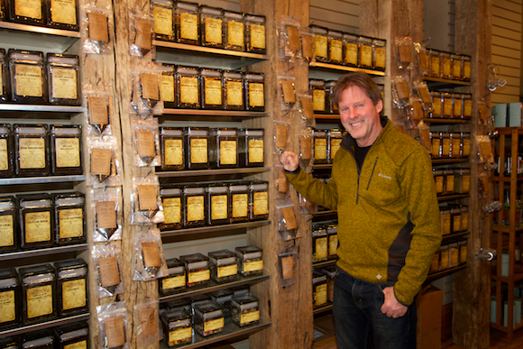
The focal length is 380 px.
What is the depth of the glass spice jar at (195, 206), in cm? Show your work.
Opposite edges: (194, 186), (194, 226)
True size ~ 23.9 cm
Apparent size = 226 - 186 = 40 px
Distance = focal length * true size / apparent size = 380 * 23.9 / 40 = 227.1 cm
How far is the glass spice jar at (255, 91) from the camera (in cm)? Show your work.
Opposite edges: (253, 72), (254, 110)
True size ~ 24.2 cm
Apparent size = sqrt((254 - 253)**2 + (110 - 72)**2) = 38 px
Distance = focal length * true size / apparent size = 380 * 24.2 / 38 = 242.0 cm
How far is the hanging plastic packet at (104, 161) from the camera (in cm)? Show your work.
Opposite edges: (104, 135), (104, 186)
True size ~ 25.4 cm
Apparent size = 186 - 135 = 51 px
Distance = focal length * true size / apparent size = 380 * 25.4 / 51 = 189.3 cm
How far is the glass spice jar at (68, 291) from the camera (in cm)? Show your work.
Opposite edges: (70, 259), (74, 314)
True size ~ 27.6 cm
Apparent size = sqrt((74 - 70)**2 + (314 - 259)**2) = 55 px
Distance = focal length * true size / apparent size = 380 * 27.6 / 55 = 190.7 cm
